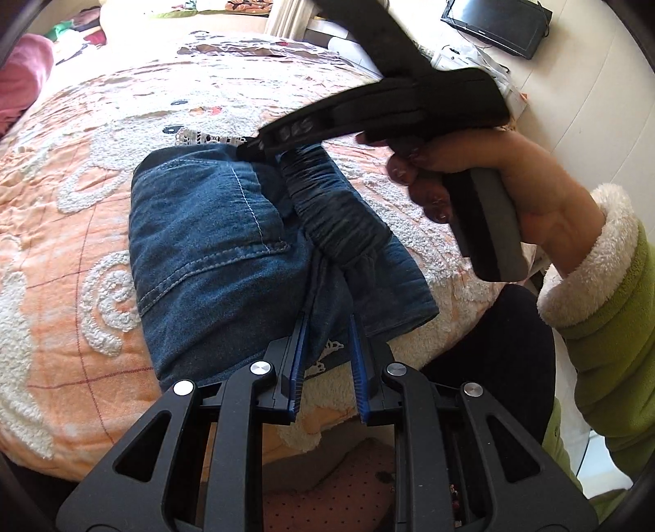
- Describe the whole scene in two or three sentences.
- A folded blue denim garment lies on a bed with an orange and white patterned cover, with black gripper jaws in front of it. On the right, a person in a green fleece sleeve with a fluffy cream cuff holds a black and grey handheld device. Pink fabric is at the upper left, and a dark screen is near the top right.
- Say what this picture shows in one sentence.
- It shows a folded denim garment on a patterned bed, with a gripper in the foreground and a person's hand holding a black device.
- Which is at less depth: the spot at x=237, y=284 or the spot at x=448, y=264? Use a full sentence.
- Depth-wise, of the spot at x=237, y=284 and the spot at x=448, y=264, the nearer is the spot at x=237, y=284.
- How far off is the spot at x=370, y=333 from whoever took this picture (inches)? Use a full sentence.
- The camera sees the spot at x=370, y=333 at a depth of 5.6 in.
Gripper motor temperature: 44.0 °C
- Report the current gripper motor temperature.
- The gripper motor temperature is 44.0 °C.
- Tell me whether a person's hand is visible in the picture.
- Yes, a hand is visible.
